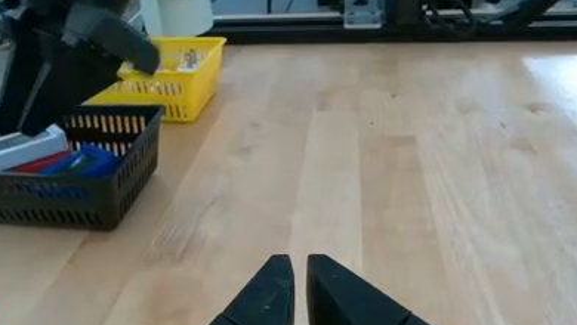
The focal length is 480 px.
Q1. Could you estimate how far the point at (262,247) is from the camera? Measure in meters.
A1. 0.309 m

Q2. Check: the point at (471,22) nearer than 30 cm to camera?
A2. no

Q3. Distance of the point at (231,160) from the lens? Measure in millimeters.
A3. 410 mm

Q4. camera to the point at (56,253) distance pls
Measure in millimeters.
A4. 304 mm

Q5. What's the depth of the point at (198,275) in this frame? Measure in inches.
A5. 11.3 in

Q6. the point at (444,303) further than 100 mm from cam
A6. yes

